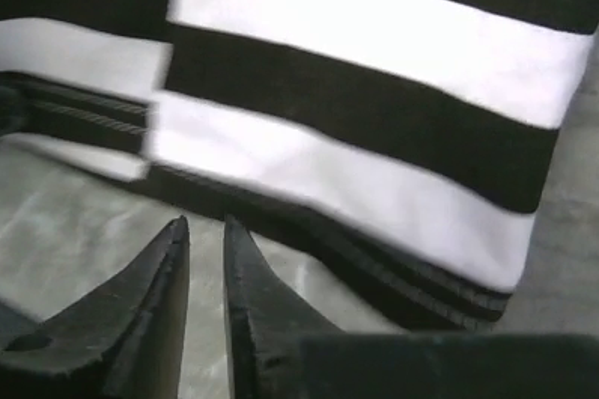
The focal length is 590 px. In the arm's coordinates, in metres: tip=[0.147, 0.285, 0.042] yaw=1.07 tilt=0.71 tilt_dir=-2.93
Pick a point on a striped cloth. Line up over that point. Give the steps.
Striped cloth: at (306, 21)
Spot straight below the gripper: (237, 210)
Gap right in the picture: about 0.016 m
Gap up in the picture: about 0.051 m
Picture right, in the arm's axes = (cos(yaw), sin(yaw)) = (cos(1.07), sin(1.07)) = (0.480, 0.877)
Picture up, in the arm's axes = (-sin(yaw), cos(yaw)) = (-0.877, 0.480)
Move = gap right * picture right + gap up * picture up = 0.016 * (0.480, 0.877) + 0.051 * (-0.877, 0.480) = (-0.037, 0.039) m
New position = tip + move = (0.147, 0.285) + (-0.037, 0.039) = (0.110, 0.324) m
Length of the move = sqrt((-0.037)^2 + 0.039^2) = 0.054 m
Lined up already (within 0.02 m)? 0.054 >= 0.02, so no
